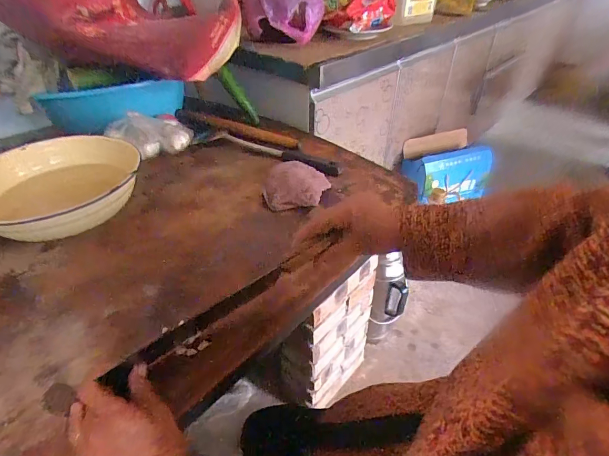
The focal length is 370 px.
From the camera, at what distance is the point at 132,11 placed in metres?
0.807

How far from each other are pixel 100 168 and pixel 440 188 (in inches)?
41.83

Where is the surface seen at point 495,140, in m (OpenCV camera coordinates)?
(1.067, -0.490, 2.052)

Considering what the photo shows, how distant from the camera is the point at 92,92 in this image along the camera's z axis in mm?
706

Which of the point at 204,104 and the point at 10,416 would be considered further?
the point at 204,104

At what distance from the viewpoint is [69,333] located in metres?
0.436

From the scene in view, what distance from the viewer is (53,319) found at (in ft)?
1.465

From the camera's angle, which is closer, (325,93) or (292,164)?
(292,164)

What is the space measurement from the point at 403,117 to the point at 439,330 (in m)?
0.705

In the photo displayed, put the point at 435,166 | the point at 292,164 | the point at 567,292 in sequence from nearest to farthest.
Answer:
the point at 567,292, the point at 292,164, the point at 435,166

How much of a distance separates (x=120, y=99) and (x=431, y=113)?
109.2 centimetres

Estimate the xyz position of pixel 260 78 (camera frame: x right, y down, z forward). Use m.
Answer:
(-0.101, -0.345, 0.843)

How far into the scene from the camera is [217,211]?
610 millimetres

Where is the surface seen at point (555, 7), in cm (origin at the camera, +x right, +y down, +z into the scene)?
(129.1, -113.9, 188.8)

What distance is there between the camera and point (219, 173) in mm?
685

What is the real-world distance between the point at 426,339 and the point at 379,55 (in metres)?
0.836

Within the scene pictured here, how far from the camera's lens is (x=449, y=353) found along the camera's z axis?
111.3 cm

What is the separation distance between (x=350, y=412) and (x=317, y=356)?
32.3cm

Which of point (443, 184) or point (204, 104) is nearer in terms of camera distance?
point (204, 104)

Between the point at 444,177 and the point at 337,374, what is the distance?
0.771m

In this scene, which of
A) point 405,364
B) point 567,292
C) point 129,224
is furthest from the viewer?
point 405,364

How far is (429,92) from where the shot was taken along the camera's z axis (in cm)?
130.4

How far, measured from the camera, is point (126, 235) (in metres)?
0.562
